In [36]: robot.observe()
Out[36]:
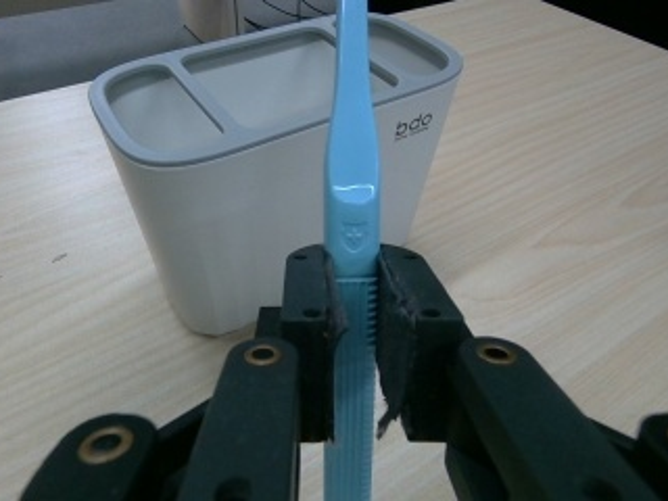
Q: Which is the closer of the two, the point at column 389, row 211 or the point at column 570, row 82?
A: It's the point at column 389, row 211.
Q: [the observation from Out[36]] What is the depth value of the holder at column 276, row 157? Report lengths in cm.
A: That's 15.8 cm.
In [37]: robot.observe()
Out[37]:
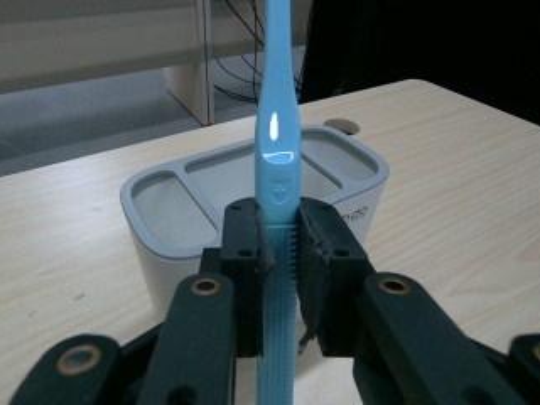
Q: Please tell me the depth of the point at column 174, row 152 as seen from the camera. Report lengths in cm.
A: It's about 43.7 cm away.
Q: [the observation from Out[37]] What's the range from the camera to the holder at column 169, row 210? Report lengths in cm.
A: 22.1 cm from the camera.
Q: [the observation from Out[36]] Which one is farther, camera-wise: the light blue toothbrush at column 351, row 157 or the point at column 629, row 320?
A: The point at column 629, row 320 is the farther one.
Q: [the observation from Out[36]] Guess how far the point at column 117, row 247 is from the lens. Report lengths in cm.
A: Around 26.1 cm.
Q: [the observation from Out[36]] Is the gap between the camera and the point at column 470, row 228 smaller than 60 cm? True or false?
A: True
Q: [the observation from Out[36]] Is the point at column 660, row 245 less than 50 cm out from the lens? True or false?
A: True
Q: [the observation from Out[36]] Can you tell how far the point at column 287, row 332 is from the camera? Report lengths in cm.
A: Close to 7.4 cm.
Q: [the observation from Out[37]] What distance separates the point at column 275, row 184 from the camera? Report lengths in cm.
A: Looks like 9.3 cm.
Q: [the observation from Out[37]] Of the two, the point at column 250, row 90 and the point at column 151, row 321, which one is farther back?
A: The point at column 250, row 90 sits farther back.
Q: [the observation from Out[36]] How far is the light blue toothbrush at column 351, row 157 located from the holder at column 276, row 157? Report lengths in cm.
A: It's about 7.7 cm.
